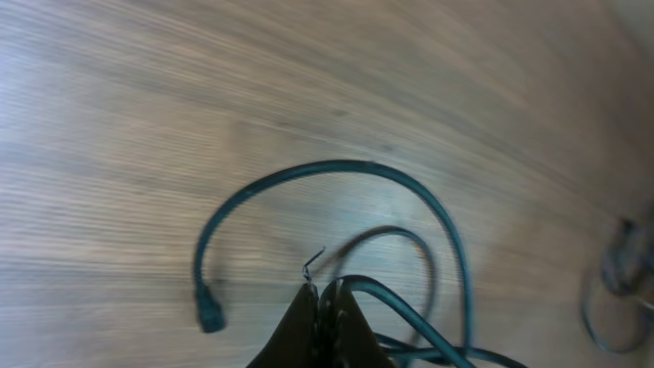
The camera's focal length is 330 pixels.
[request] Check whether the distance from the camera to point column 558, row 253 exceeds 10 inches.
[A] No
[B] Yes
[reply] B
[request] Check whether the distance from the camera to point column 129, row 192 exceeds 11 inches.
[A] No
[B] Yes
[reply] A
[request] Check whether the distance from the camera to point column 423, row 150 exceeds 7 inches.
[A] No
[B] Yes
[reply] B
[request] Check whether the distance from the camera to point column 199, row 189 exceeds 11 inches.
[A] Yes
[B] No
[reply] B
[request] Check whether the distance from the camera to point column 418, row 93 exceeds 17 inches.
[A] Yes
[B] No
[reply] B
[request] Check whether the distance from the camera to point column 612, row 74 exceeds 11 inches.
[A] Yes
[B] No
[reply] A
